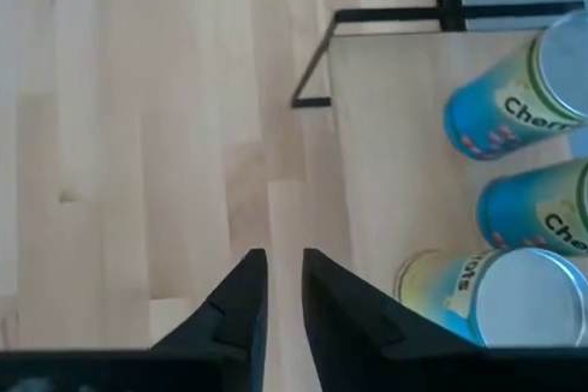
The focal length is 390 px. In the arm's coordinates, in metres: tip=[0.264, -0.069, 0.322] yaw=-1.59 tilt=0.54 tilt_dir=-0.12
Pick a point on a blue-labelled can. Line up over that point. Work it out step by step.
Blue-labelled can: at (553, 208)
Going straight down, the gripper lands at: (237, 275)
Error right in the image ≈ 0.189 m
Error up in the image ≈ 0.040 m
Image right, in the arm's axes = (cos(yaw), sin(yaw)) = (cos(-1.59), sin(-1.59)) = (-0.019, -1.000)
Image up, in the arm's axes = (-sin(yaw), cos(yaw)) = (1.000, -0.019)
Move = error right * image right + error up * image up = 0.189 * (-0.019, -1.000) + 0.040 * (1.000, -0.019) = (0.036, -0.190) m
Target = tip + move = (0.264, -0.069) + (0.036, -0.190) = (0.300, -0.259) m
Length of the move = sqrt(0.036^2 + (-0.190)^2) = 0.193 m
Lined up before moving (within 0.02 m)? 0.193 >= 0.02, so no
